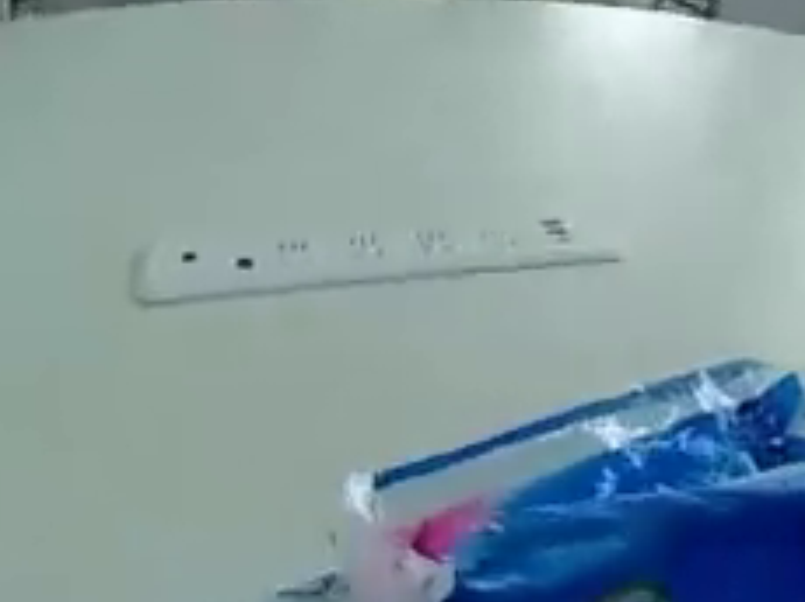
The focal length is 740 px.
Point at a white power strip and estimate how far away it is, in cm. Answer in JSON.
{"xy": [183, 271], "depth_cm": 40.0}
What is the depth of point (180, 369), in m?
0.343
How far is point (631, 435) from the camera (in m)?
0.162
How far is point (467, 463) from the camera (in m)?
0.153
